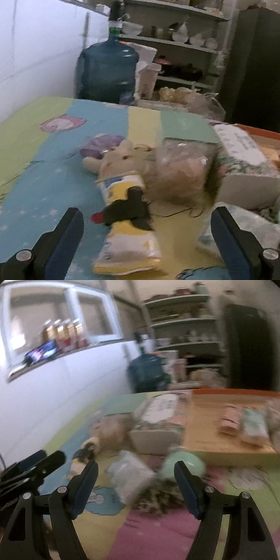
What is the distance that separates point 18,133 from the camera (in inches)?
13.05

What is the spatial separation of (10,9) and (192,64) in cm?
197.5

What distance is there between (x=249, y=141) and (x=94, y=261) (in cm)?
24.7

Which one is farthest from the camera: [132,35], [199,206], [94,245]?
[132,35]

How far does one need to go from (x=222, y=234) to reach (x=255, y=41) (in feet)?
6.53

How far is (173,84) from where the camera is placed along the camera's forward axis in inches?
80.07

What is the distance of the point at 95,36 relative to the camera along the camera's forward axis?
1.10m

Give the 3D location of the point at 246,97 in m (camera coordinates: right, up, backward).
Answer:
(0.965, 0.400, -1.817)

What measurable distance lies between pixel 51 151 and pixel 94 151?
7.6cm

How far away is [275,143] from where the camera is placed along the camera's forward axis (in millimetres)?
414

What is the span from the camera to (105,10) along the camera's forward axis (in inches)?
50.75

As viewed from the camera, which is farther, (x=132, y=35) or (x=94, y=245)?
(x=132, y=35)

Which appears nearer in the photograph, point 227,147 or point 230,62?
point 227,147

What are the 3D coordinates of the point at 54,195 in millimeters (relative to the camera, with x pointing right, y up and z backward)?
(-95, -61, -225)

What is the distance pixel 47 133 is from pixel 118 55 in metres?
0.70

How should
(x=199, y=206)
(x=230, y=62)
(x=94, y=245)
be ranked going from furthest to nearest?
(x=230, y=62), (x=199, y=206), (x=94, y=245)

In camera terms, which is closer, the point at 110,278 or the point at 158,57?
the point at 110,278

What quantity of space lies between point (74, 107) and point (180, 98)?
922mm

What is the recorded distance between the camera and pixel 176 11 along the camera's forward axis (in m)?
1.88

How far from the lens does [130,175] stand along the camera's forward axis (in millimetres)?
225

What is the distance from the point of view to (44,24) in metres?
0.49

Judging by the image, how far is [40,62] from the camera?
0.53 metres

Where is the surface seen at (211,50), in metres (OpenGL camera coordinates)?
(0.648, 0.827, -1.819)
